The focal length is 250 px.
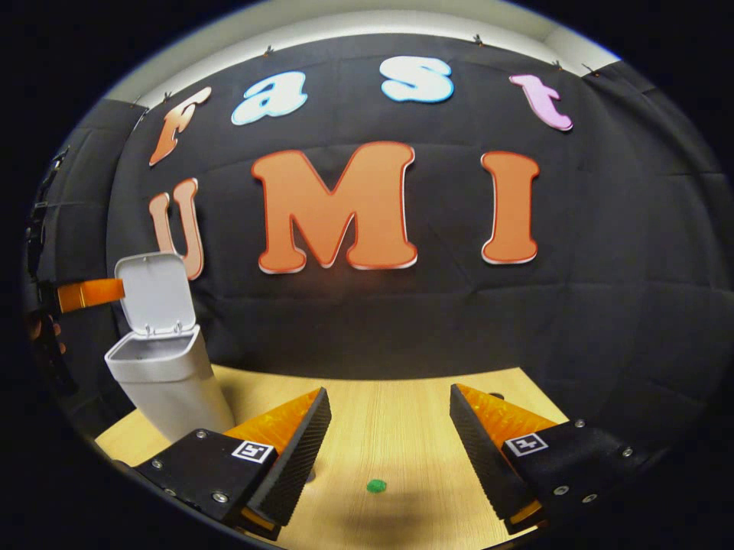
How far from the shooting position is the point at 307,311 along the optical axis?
1.967 feet

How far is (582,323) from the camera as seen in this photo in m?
0.57

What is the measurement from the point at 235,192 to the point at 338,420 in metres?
0.68

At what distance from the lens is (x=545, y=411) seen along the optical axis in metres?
0.39

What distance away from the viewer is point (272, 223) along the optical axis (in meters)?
0.54

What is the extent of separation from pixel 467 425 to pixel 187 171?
809mm

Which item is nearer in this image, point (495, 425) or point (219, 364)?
point (495, 425)

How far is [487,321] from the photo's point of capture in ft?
1.92

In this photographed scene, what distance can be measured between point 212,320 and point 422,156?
0.73 meters

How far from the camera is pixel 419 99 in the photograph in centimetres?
46.1

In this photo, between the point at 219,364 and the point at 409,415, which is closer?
the point at 409,415

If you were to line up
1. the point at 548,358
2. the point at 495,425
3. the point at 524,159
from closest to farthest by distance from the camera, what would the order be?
1. the point at 495,425
2. the point at 524,159
3. the point at 548,358

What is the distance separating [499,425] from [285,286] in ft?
1.88

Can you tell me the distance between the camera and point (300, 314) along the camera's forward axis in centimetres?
60.3

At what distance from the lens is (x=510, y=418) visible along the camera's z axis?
0.269 feet

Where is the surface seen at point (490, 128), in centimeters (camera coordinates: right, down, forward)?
(30.4, -42.7, 46.3)

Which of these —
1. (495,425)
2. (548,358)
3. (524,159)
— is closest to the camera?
(495,425)

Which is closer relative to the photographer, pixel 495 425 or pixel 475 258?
pixel 495 425

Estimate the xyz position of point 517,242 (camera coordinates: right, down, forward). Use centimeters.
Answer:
(37.3, -9.5, 52.9)

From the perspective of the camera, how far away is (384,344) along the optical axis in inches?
24.12

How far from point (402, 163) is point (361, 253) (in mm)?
254

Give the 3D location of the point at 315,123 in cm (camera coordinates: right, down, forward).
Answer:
(-13.4, -42.6, 49.4)

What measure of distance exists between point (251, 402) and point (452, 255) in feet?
2.24
